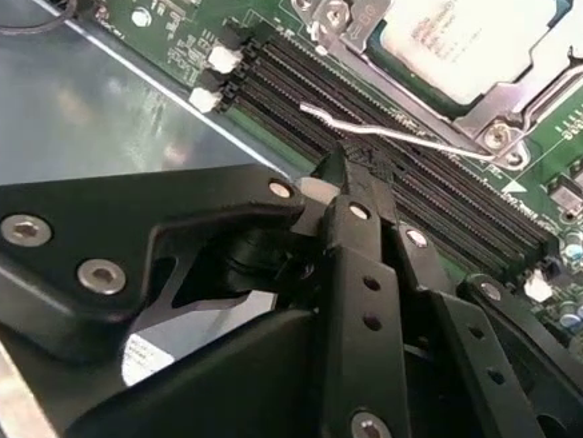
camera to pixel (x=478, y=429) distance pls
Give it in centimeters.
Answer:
7.2 cm
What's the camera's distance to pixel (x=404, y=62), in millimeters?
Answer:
173 mm
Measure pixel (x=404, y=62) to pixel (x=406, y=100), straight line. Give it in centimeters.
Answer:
1.7 cm
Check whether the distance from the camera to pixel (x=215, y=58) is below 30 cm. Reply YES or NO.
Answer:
YES
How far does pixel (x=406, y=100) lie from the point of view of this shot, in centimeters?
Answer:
18.6 cm
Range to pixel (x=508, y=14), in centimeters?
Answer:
15.2 cm
